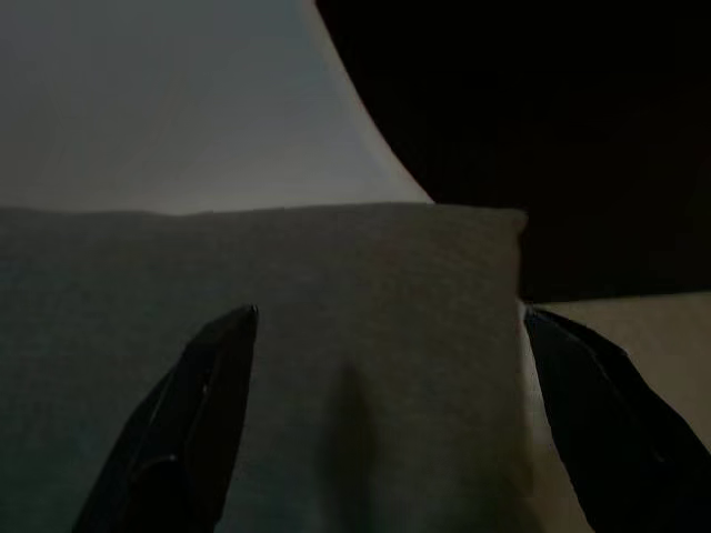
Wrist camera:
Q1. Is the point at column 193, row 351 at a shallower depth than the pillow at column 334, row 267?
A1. yes

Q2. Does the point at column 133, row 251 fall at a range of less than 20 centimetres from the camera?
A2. no

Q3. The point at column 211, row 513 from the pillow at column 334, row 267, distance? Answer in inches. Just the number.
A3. 6.0

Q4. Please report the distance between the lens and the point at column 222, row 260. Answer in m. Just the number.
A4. 0.230

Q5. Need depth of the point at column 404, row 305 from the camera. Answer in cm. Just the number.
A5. 21.2

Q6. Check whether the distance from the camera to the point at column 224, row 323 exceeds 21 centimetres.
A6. no

